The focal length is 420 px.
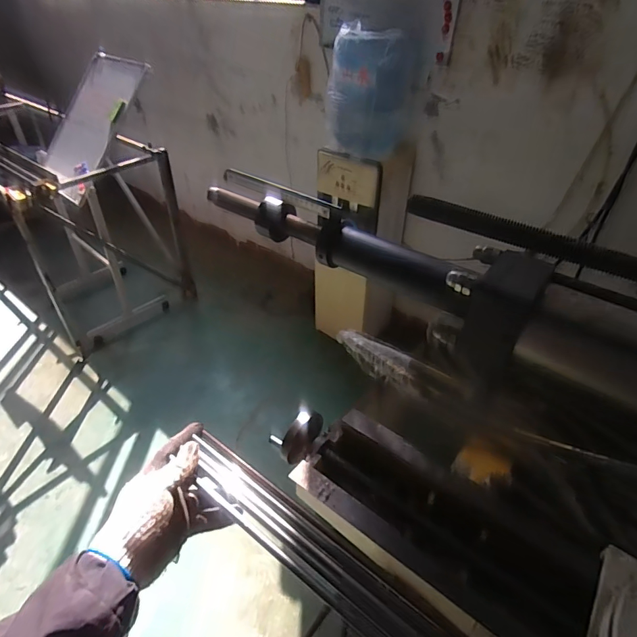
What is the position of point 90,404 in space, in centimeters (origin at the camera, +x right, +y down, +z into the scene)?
(-104.5, 39.4, 193.4)

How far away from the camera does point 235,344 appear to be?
7.229ft

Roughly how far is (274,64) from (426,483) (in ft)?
6.519

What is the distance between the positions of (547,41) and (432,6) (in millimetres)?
419

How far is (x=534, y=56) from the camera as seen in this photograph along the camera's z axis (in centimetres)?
146.1

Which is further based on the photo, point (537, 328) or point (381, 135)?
point (381, 135)

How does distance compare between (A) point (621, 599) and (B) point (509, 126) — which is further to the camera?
(B) point (509, 126)

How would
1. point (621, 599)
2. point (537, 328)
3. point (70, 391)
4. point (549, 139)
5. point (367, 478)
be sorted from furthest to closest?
1. point (70, 391)
2. point (549, 139)
3. point (367, 478)
4. point (621, 599)
5. point (537, 328)

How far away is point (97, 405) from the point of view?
1.941 m

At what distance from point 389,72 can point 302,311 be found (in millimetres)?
1249

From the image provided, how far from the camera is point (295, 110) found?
206.0 centimetres

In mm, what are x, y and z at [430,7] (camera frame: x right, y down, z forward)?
(405, -1121, 1521)

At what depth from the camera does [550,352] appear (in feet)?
1.516

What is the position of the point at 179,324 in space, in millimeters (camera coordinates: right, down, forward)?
(-769, 35, 2331)

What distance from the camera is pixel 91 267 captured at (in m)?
2.446

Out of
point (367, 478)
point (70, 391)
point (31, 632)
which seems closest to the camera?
point (31, 632)

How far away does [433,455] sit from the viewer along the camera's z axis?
1218 millimetres

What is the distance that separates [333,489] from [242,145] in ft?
6.460

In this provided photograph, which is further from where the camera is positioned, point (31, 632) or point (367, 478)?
point (367, 478)

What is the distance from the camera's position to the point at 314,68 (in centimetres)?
193.2

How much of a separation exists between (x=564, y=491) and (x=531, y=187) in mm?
1121

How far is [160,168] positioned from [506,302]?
210.0cm

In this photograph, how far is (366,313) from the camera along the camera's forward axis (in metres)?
2.320
